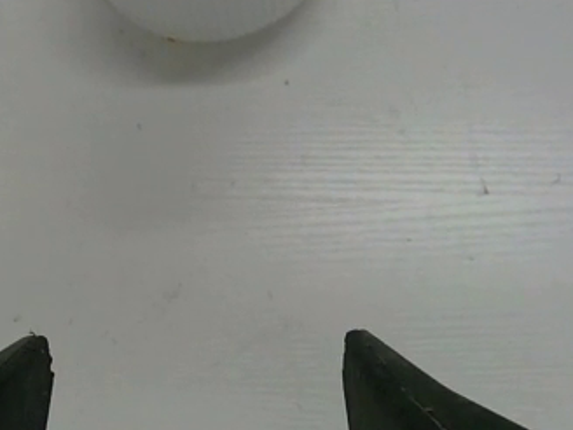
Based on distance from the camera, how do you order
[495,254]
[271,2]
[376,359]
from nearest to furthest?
[376,359] → [271,2] → [495,254]

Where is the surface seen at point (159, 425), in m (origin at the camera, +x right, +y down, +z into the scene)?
(-0.070, 0.116, 0.369)

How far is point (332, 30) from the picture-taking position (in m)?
0.401

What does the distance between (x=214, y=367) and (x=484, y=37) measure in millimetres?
235

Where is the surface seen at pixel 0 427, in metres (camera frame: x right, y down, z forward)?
(-0.048, 0.035, 0.109)

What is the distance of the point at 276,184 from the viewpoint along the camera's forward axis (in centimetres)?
38.8

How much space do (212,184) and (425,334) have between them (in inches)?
5.60

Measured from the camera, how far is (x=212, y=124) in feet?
1.294

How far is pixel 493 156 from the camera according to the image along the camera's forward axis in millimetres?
388

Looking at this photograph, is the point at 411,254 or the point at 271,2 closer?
the point at 271,2

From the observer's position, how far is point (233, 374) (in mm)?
372

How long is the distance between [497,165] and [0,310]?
0.289m

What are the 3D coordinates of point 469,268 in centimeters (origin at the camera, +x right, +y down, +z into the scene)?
(9.7, 2.9, 37.9)

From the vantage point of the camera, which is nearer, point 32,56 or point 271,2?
point 271,2

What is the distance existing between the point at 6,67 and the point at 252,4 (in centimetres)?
16.3

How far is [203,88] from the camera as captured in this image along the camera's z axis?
0.398 meters

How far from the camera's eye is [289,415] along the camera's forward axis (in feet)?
1.209

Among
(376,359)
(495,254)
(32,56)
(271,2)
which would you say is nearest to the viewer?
(376,359)

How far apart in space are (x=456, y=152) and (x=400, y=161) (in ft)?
0.099

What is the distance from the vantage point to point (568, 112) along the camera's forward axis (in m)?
0.391

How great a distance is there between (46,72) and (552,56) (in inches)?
11.28

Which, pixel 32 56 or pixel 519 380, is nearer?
pixel 519 380

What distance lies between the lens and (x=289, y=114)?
1.294 feet
